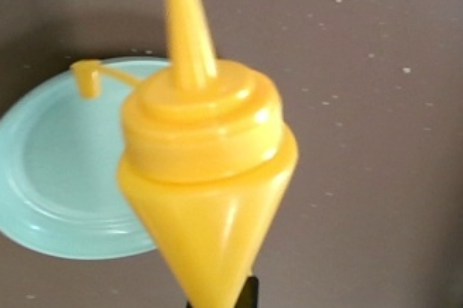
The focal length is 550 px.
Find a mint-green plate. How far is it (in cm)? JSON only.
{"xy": [45, 170], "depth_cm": 39.5}
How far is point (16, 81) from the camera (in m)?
0.345
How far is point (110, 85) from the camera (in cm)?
36.5
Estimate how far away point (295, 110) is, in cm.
45.9
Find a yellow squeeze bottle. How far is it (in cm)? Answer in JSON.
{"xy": [212, 153], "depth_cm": 11.5}
